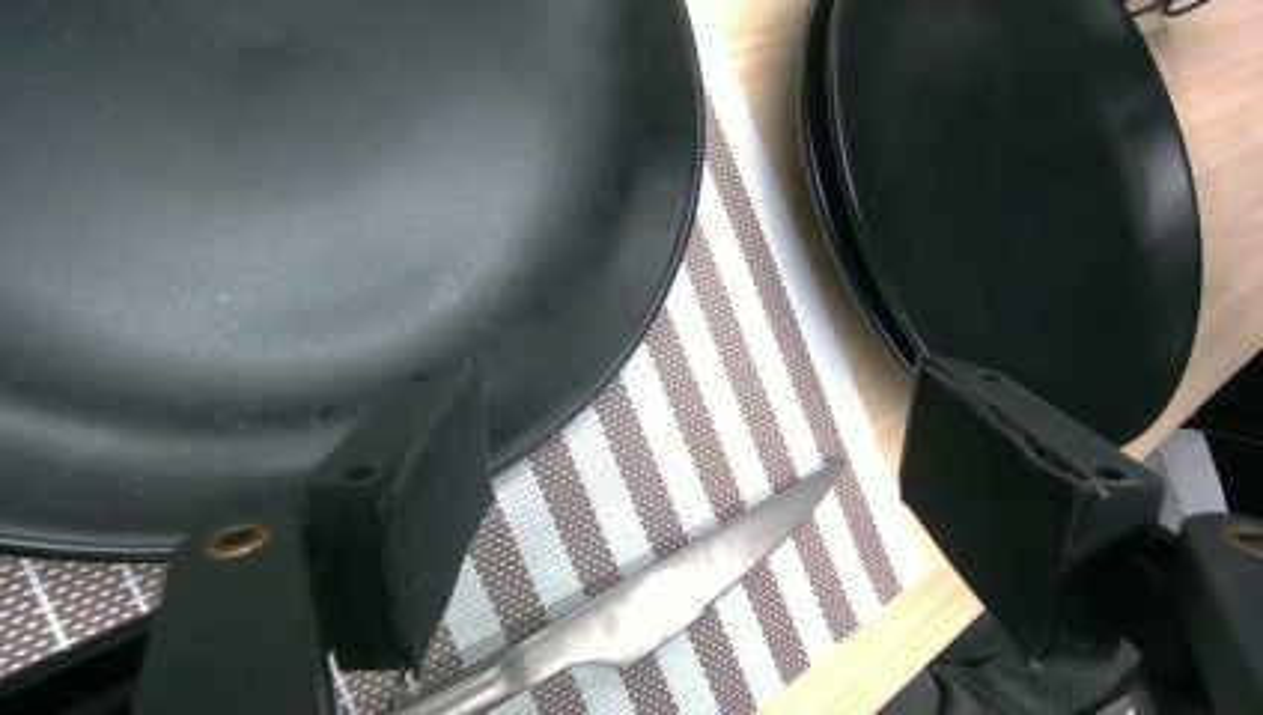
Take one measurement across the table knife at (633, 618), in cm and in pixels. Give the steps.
Actual span ≈ 1.9 cm
Endpoints: (618, 589), (650, 649)
Span in pixels = √((650 − 618)² + (649 − 589)²) = 68 px
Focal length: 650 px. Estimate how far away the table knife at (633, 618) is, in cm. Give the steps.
Distance from the camera = focal length × actual span ÷ span in pixels = 650 × 1.9 ÷ 68 = 18.2 cm
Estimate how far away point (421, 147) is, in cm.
16.0
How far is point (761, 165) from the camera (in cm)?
21.8
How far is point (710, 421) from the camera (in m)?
0.197
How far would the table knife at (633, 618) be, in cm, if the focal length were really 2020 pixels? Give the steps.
Distance from the camera = focal length × actual span ÷ span in pixels = 2020 × 1.9 ÷ 68 = 56.4 cm
